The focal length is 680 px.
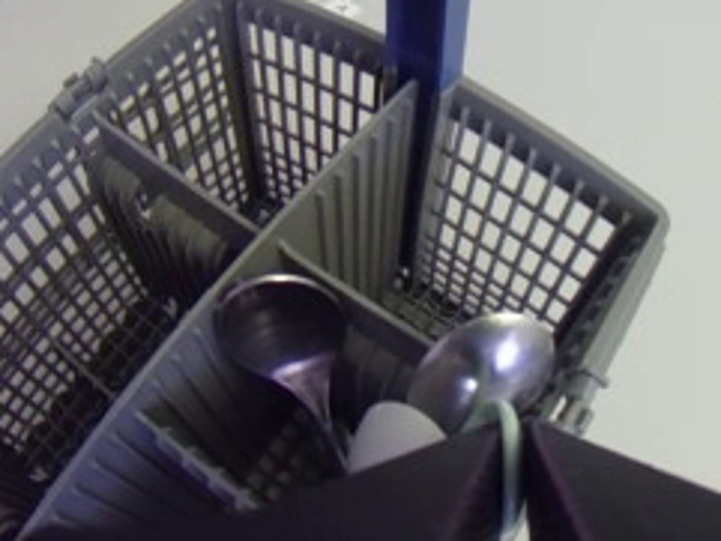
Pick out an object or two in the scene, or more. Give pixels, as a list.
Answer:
- silver metal spoon [486,366]

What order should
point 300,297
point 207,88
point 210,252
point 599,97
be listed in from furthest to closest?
1. point 599,97
2. point 207,88
3. point 210,252
4. point 300,297

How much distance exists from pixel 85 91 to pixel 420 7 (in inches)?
3.71

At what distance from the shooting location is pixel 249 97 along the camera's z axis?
22.2cm

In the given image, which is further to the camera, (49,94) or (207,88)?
(49,94)

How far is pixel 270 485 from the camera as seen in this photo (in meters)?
0.223

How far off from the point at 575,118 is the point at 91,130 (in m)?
0.232

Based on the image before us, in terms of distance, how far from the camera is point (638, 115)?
323 mm

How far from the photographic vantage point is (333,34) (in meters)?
0.184

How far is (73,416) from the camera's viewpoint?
8.80 inches

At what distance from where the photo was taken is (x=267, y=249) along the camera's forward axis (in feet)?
0.484

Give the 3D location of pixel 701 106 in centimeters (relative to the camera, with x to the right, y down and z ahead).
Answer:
(18.2, -9.1, 32.9)

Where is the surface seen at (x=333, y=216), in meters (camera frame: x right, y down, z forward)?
(-0.007, -0.013, 0.169)

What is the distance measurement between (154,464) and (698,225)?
0.258 meters

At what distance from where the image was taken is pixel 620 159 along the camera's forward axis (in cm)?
30.9

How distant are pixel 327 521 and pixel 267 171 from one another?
20.1cm

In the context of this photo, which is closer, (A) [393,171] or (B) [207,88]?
(A) [393,171]

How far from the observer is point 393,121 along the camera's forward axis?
0.171 meters
